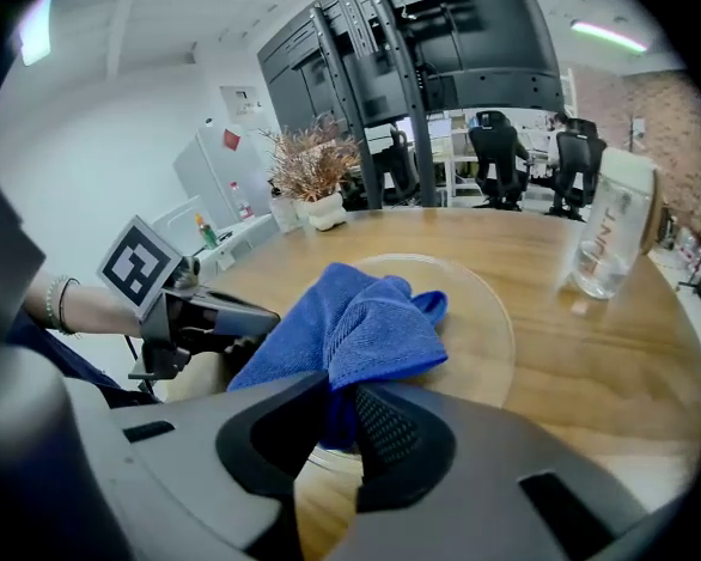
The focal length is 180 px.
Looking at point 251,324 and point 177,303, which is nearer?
point 177,303

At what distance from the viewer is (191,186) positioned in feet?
3.776

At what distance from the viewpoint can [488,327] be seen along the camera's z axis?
0.147 meters

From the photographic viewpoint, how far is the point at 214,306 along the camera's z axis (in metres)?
0.151

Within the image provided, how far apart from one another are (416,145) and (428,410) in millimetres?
625

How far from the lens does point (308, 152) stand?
0.349 m

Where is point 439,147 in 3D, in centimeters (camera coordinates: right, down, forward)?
(104.8, -155.1, 173.5)

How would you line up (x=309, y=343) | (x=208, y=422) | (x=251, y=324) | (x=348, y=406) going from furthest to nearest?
(x=251, y=324), (x=309, y=343), (x=348, y=406), (x=208, y=422)

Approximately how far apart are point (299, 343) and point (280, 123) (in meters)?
1.171

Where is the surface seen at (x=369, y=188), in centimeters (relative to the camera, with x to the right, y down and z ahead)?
(7.0, -34.2, 63.1)

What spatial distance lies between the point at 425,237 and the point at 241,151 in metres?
1.694

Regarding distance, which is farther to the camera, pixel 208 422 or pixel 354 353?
pixel 354 353

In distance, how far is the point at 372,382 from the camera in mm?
94

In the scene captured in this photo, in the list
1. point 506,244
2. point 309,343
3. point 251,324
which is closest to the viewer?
point 309,343

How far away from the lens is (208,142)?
0.934m

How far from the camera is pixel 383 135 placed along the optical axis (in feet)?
4.510

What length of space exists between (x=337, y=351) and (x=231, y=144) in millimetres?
1782

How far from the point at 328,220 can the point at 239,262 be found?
295 millimetres

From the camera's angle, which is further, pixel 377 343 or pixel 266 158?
pixel 266 158

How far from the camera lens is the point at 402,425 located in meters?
0.060

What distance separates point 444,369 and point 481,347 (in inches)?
1.58

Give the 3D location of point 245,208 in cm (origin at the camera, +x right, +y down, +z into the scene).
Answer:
(-54.3, -37.9, 83.0)

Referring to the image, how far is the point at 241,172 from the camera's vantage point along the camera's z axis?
4.065ft
